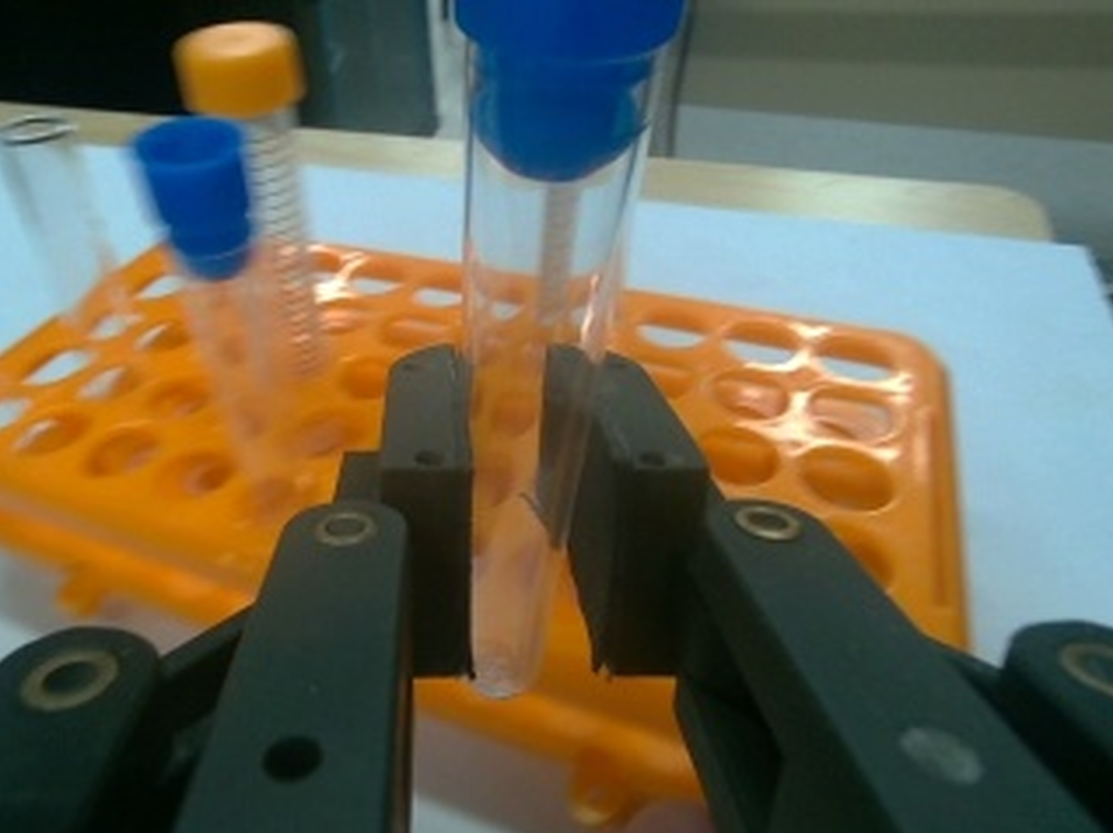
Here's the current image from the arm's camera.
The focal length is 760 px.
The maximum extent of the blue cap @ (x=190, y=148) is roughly 2.2 centimeters.
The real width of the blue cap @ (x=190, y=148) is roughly 1.3 centimeters.
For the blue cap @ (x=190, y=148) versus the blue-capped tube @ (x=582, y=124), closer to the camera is the blue-capped tube.
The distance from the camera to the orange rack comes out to 19.5 centimeters.
